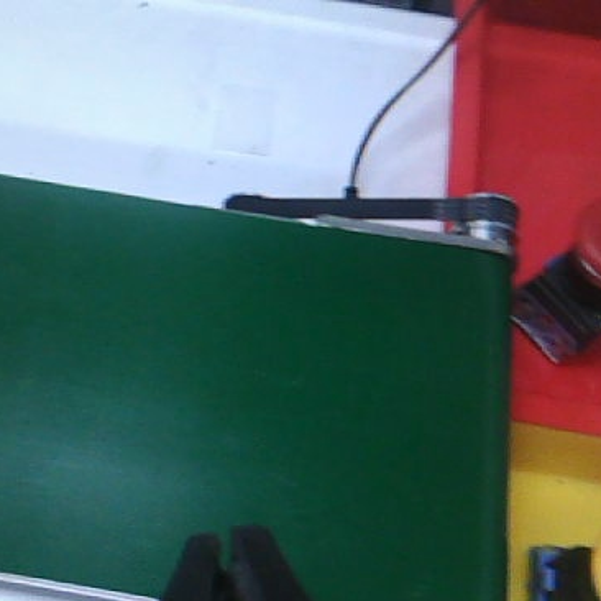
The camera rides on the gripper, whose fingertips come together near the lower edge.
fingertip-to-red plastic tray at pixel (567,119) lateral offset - 179 mm right
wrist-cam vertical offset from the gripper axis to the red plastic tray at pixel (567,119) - 48 mm up
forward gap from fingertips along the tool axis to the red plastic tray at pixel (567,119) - 341 mm
